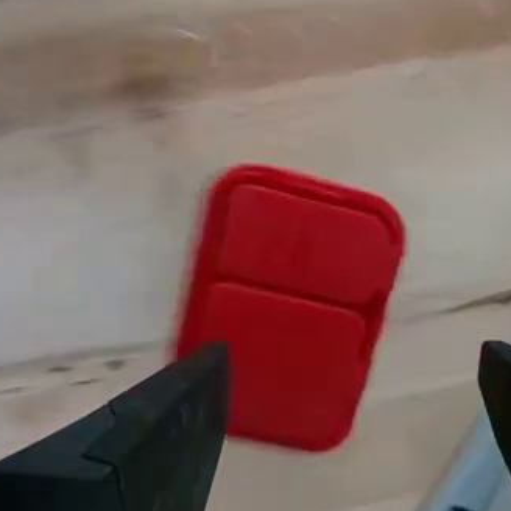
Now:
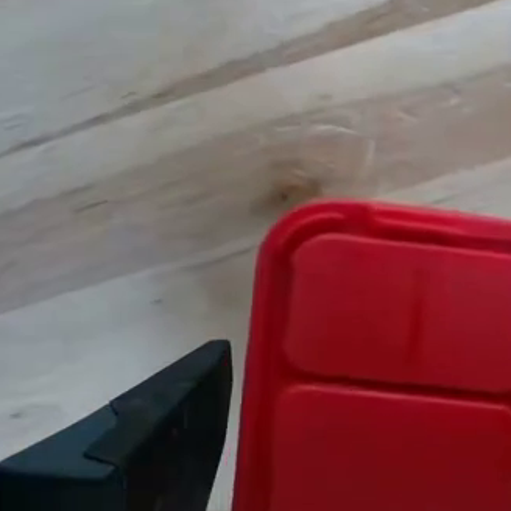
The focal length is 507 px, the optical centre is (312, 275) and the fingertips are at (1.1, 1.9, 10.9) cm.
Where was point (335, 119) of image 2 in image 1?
[185, 24]
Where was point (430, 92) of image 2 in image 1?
[267, 15]
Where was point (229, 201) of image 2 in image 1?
[91, 84]
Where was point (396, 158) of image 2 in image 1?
[234, 65]
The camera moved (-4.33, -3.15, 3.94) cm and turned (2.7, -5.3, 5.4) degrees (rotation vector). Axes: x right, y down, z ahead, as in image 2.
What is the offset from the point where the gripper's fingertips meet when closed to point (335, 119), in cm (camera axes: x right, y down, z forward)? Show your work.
Same point in image 1: (185, 24)
Lens distortion: small
Corrected for the turn = (185, 24) rotated by (-2.7, 5.3, -5.4) degrees = (215, 68)
Shift in x = 215 - 335 = -120 px
Pixels from centre = 215 - 312 = -97 px
Depth = (focal length * move right - pixels from centre * move ahead) / shift = (507 * (-4.33) - (-97) * 3.94) / (-120) = (-2195.31 - (-382.18)) / (-120) = -1813.13 / (-120) = 15.1 cm
Right of the camera = (x - centre x) * depth / focal length = (335 - 312) * 15.1 / 507 = 0.7 cm
Down from the camera = (y - centre y) * depth / focal length = (119 - 275) * 15.1 / 507 = -4.6 cm
Offset = (right, down, depth) - fingertips = (0.7, -4.6, 15.1) - (1.1, 1.9, 10.9) = (-0.4, -6.5, 4.2) cm
Between the fingers? no
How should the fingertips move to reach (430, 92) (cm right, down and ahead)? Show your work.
Same point in image 1: (267, 15)
Lens distortion: small
Corrected for the turn = (267, 15) rotated by (-2.7, 5.3, -5.4) degrees = (292, 49)
Shift in x = 292 - 430 = -138 px
Pixels from centre = 292 - 312 = -20 px
Depth = (focal length * move right - pixels from centre * move ahead) / shift = (507 * (-4.33) - (-20) * 3.94) / (-138) = (-2195.31 - (-78.8)) / (-138) = -2116.51 / (-138) = 15.3 cm
Right of the camera = (x - centre x) * depth / focal length = (430 - 312) * 15.3 / 507 = 3.6 cm
Down from the camera = (y - centre y) * depth / focal length = (92 - 275) * 15.3 / 507 = -5.5 cm
Offset = (right, down, depth) - fingertips = (3.6, -5.5, 15.3) - (1.1, 1.9, 10.9) = (2.5, -7.4, 4.4) cm
Between the fingers? no
